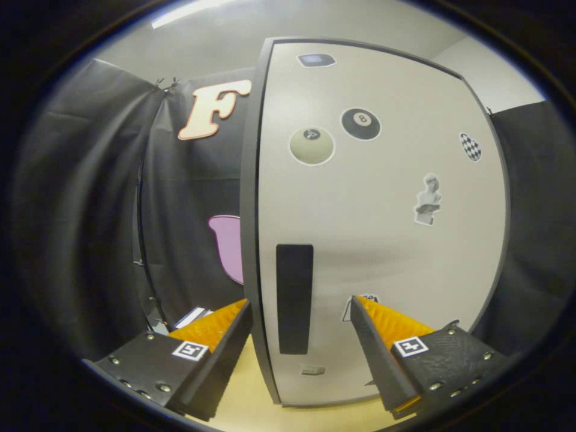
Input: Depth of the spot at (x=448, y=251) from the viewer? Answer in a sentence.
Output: From the look of it, the spot at (x=448, y=251) is 168 mm from the camera.
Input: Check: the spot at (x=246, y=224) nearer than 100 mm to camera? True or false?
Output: false
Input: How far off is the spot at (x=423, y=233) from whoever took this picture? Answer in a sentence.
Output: The camera sees the spot at (x=423, y=233) at a depth of 170 mm.
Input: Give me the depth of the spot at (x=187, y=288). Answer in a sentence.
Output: The depth of the spot at (x=187, y=288) is 665 mm.
